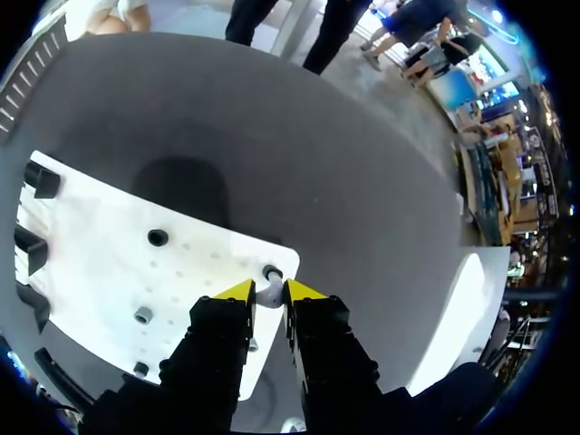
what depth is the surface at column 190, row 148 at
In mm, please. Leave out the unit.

120

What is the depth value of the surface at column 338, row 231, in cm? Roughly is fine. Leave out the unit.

15

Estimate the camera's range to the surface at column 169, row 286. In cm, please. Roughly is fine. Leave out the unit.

10

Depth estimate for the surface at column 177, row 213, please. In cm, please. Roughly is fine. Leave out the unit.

11

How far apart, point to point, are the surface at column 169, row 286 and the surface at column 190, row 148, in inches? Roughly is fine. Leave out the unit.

4

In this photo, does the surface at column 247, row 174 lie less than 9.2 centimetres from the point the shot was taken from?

no

